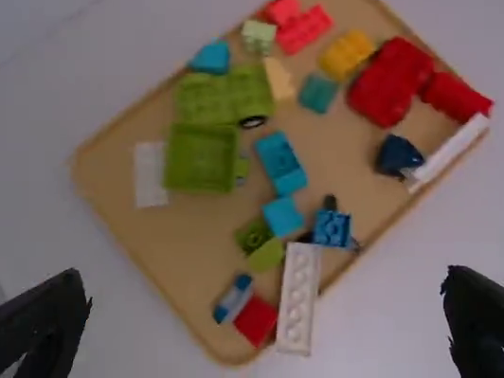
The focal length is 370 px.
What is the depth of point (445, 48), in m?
0.421
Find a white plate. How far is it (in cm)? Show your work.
Location: (298, 298)
Edge pixels: (291, 353), (305, 244)
Size in the image = sqrt((305 - 291)^2 + (353 - 244)^2) = 110 px
Real size: about 9.4 cm
Distance from the camera = focal length * real size / size in the image = 370 * 9.4 / 110 = 31.6 cm
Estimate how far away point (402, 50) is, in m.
0.384
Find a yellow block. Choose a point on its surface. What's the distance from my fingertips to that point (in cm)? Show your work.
Where the fingertips would meet: pixel (266, 288), depth: about 9.5 cm
Yellow block: pixel (347, 54), depth: about 39.2 cm
Forward = object depth - fingertip depth = 39.2 - 9.5 = 29.7 cm
Right of the fingertips: about 8.7 cm
Down from the fingertips: about -14.0 cm
Distance = sqrt(forward^2 + right^2 + down^2) = sqrt(29.7^2 + 8.7^2 + (-14.0)^2) = 34.0 cm
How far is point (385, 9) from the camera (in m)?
0.419
